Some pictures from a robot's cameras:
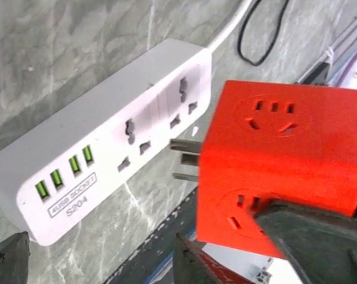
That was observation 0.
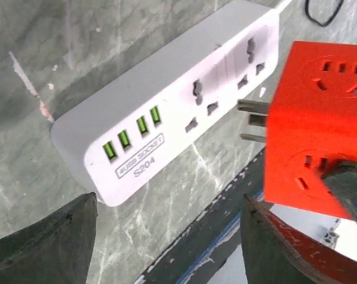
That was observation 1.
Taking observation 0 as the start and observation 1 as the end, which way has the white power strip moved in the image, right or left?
right
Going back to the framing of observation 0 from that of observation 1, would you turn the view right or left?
right
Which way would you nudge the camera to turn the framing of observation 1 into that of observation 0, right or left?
right
